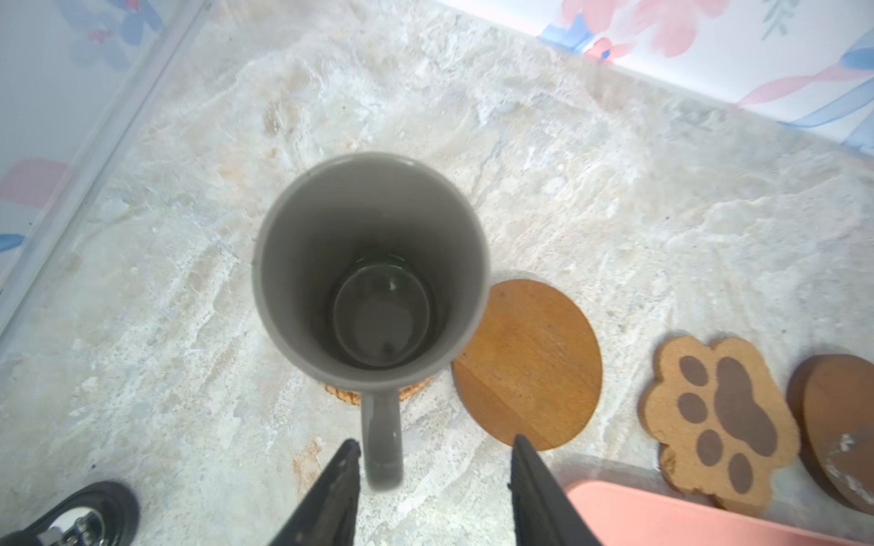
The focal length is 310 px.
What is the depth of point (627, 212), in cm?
26.3
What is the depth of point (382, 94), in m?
0.261
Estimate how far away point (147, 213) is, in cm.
21.2
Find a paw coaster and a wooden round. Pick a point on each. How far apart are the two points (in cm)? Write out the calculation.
Paw coaster: pixel (714, 410), depth ≈ 22.4 cm
Wooden round: pixel (526, 370), depth ≈ 21.2 cm
Gap across the image ≈ 14.6 cm
Depth gap = 22.4 - 21.2 = 1.2 cm
Total distance = sqrt(gap across the image^2 + depth gap^2) = sqrt(14.6^2 + 1.2^2) = 14.6 cm
